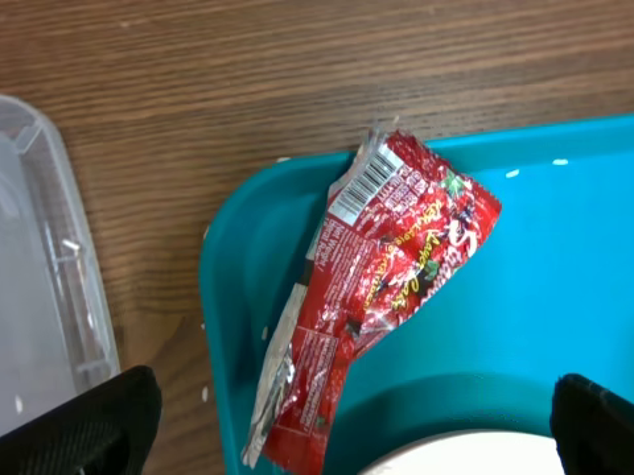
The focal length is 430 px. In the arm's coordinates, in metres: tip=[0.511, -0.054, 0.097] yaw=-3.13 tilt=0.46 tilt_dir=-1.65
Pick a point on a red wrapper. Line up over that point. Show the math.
Red wrapper: pixel (411, 218)
Spot straight below the gripper: (347, 326)
Error right in the picture ≈ 0.025 m
Error up in the picture ≈ 0.043 m
Picture right, in the arm's axes = (cos(yaw), sin(yaw)) = (cos(-3.13), sin(-3.13)) = (-1.000, -0.012)
Picture up, in the arm's axes = (-sin(yaw), cos(yaw)) = (0.012, -1.000)
Move = error right · picture right + error up · picture up = 0.025 · (-1.000, -0.012) + 0.043 · (0.012, -1.000) = (-0.024, -0.043) m
Goal = tip + move = (0.511, -0.054) + (-0.024, -0.043) = (0.487, -0.097) m
Distance to move = √((-0.024)² + (-0.043)²) = 0.049 m
Lined up before the move (within 0.02 m)? 0.049 ≥ 0.02, so no
